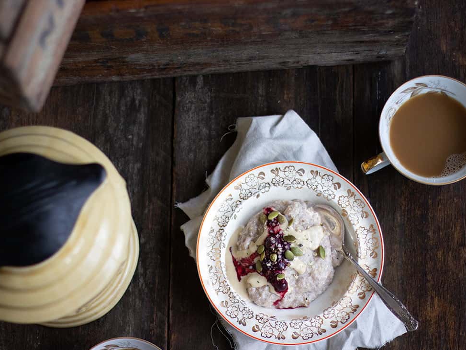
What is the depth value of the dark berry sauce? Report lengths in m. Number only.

0.854

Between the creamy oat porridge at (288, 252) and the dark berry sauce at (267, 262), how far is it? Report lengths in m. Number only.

0.024

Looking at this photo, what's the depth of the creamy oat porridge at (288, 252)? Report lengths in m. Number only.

0.850

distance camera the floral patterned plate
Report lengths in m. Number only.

0.873

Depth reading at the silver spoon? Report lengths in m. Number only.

0.849

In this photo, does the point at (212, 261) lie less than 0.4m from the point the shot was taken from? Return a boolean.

False

